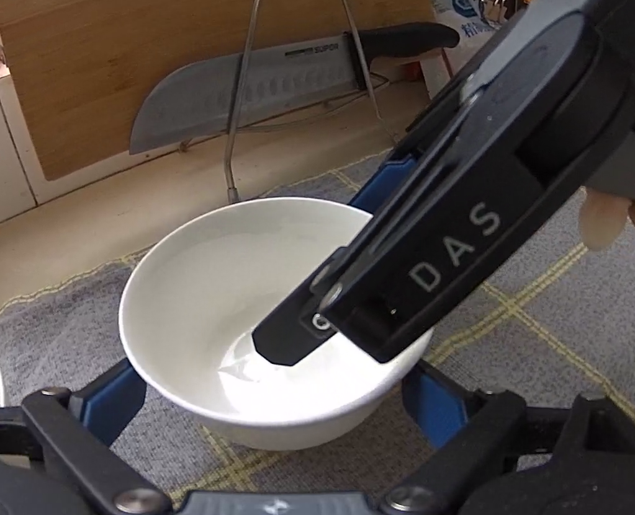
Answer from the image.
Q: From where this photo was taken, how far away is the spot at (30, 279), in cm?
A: 24.3 cm
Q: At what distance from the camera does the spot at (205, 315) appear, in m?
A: 0.177 m
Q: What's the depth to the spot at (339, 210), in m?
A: 0.189 m
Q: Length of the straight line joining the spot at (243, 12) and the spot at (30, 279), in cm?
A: 21.7 cm
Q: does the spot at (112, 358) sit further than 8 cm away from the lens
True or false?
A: True
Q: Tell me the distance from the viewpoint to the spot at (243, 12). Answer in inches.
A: 10.5 in
